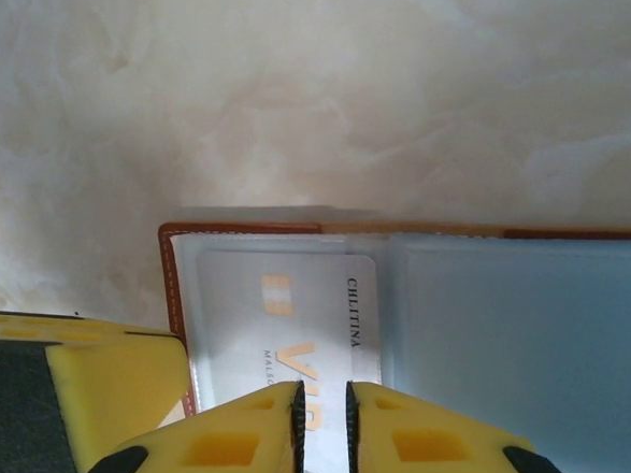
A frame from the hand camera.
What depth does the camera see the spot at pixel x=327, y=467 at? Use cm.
Looks like 11cm.
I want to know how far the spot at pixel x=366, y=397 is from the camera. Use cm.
About 8cm from the camera.
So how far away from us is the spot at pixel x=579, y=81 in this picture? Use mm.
The spot at pixel x=579, y=81 sits about 79mm away.
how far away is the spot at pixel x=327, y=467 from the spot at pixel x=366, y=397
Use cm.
Straight line: 5cm.
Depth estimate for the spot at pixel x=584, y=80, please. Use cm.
It's roughly 8cm from the lens.
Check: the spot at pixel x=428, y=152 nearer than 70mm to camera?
no
